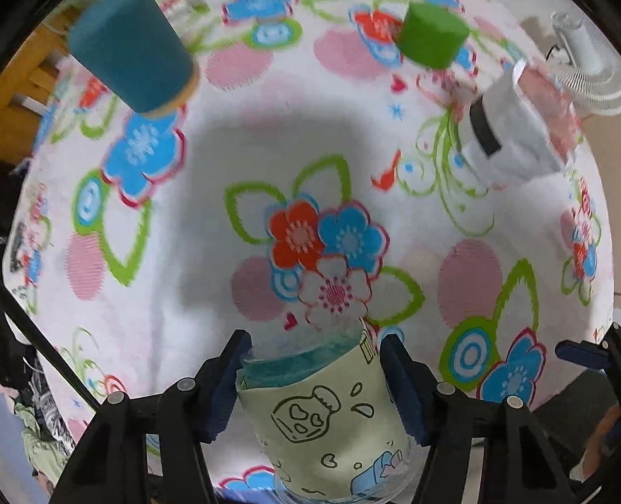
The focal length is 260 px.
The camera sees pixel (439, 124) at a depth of 14.6 cm.
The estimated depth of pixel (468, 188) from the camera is 14.4 cm.
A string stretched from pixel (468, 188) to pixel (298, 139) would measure 11.6 cm.
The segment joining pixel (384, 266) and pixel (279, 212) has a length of 6.7 cm.
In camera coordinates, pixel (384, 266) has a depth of 14.2 cm.
